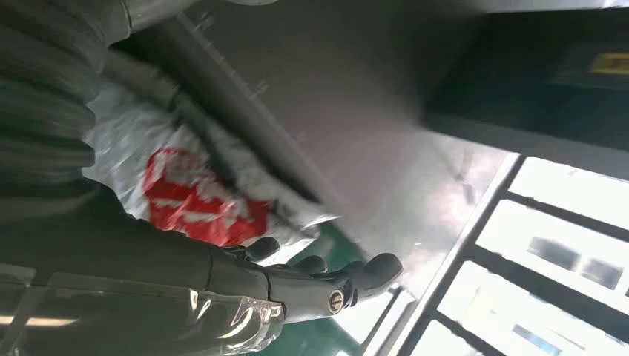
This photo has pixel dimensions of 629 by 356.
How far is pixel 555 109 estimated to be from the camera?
11.42 inches
